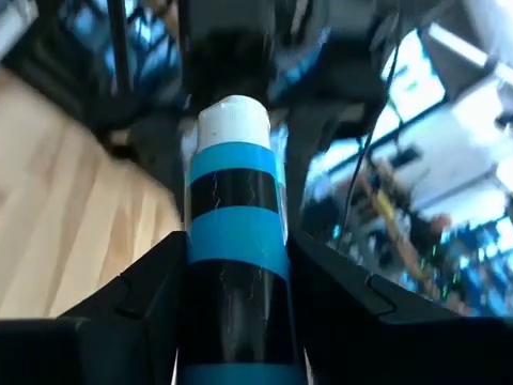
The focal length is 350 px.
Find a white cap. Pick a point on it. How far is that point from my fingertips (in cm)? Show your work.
Where the fingertips would meet: pixel (242, 249), depth ≈ 10.9 cm
White cap: pixel (235, 119), depth ≈ 11.1 cm
Ahead = object depth − fingertip depth = 11.1 − 10.9 = 0.2 cm
Right of the fingertips ≈ -0.2 cm
Down from the fingertips ≈ -4.1 cm
Distance = √(ahead² + right² + down²) = √(0.2² + (-0.2)² + (-4.1)²) = 4.1 cm
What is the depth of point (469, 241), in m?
3.528
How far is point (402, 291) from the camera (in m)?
0.067
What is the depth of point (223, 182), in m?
0.098
